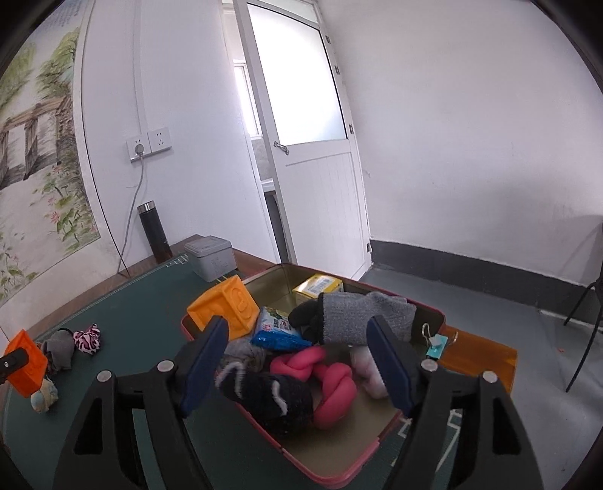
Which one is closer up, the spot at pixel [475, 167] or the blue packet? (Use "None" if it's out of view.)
It's the blue packet.
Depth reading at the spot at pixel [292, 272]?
Its depth is about 34.6 cm.
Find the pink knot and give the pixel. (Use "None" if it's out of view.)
[327, 381]
